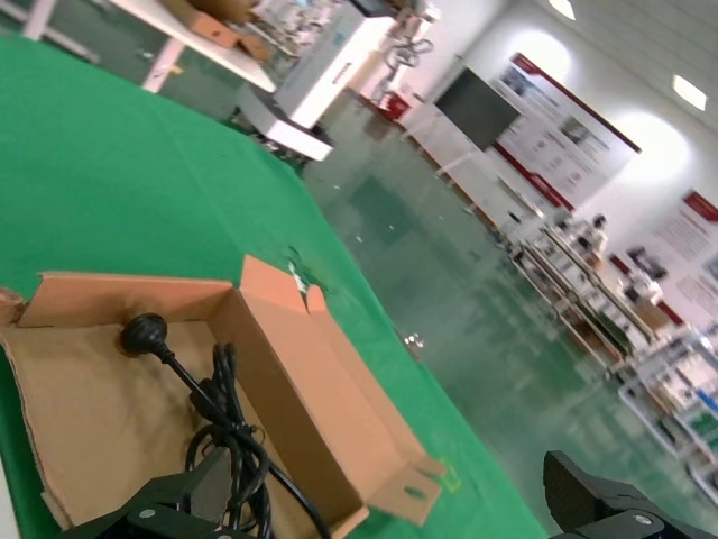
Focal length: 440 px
sensor-to-point column 436, row 135 distance (feet) ... 22.1
point column 135, row 334 or point column 691, row 23 farther away ... point column 691, row 23
measured depth of point column 104, row 140 (feet) ... 1.8
depth at point column 671, row 309 (feet) ... 18.6
point column 644, row 444–point column 135, row 334 distance (feet) ... 19.4
point column 644, row 444 camera distance (feet) ... 15.9
sensor-to-point column 686, row 370 distance (feet) ... 17.8
Distance (point column 671, row 309, point column 436, row 135) (feet) ... 13.2
